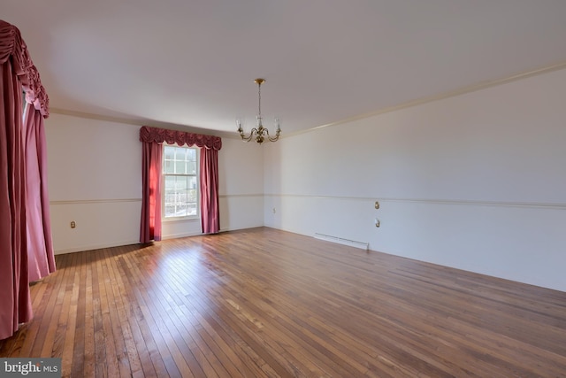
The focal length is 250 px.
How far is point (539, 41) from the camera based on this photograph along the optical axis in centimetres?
222

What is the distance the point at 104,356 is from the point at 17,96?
2.16 m

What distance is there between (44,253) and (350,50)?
4.24m

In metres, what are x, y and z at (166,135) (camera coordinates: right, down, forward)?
(-2.44, -1.13, 5.17)

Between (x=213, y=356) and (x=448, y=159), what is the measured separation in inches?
146

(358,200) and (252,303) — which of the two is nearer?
(252,303)

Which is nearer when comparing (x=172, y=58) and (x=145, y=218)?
(x=172, y=58)

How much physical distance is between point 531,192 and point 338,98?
262 centimetres

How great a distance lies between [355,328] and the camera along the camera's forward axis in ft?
6.77

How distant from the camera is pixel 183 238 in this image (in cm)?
552

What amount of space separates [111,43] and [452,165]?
4.24m

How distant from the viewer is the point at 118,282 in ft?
9.98

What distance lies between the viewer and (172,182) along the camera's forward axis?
18.1ft

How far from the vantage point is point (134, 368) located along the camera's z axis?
1.62 metres

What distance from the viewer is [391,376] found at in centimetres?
155

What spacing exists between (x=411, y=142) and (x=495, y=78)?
123cm

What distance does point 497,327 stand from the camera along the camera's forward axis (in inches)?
81.9

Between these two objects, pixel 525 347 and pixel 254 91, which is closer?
pixel 525 347

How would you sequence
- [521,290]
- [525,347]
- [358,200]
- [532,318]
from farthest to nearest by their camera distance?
[358,200] > [521,290] > [532,318] > [525,347]

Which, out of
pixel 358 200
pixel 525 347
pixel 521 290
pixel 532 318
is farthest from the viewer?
pixel 358 200

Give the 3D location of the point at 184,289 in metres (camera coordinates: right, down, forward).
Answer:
(-1.15, 1.17, 2.87)

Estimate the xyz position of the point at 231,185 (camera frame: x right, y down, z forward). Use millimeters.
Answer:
(-1348, -92, 6410)

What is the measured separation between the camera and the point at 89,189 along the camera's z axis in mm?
4504
